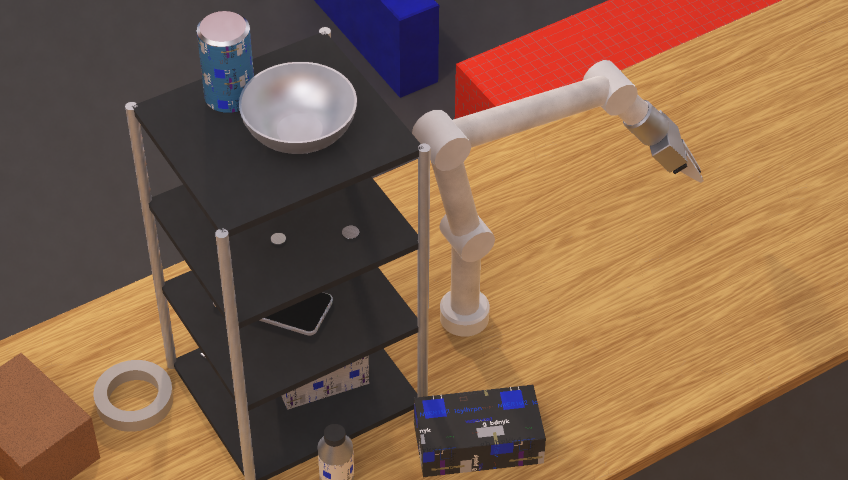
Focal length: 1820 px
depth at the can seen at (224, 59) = 2.26 m
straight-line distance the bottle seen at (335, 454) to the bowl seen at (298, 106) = 0.51 m
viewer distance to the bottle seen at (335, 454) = 2.53 m
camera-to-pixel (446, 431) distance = 2.59 m
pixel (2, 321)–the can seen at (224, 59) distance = 1.76 m
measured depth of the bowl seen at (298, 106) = 2.34 m
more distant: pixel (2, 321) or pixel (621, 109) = pixel (2, 321)
